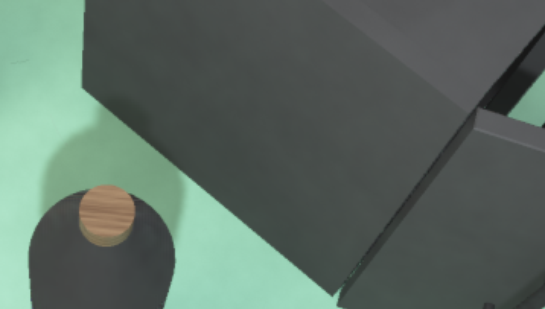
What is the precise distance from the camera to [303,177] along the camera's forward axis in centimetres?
83.9

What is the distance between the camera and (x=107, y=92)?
968mm

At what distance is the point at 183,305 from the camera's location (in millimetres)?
940

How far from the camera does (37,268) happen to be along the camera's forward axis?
0.685 metres

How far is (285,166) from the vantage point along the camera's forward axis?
2.777 feet

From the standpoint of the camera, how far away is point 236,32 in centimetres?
75.2

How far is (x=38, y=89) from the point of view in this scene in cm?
99.3
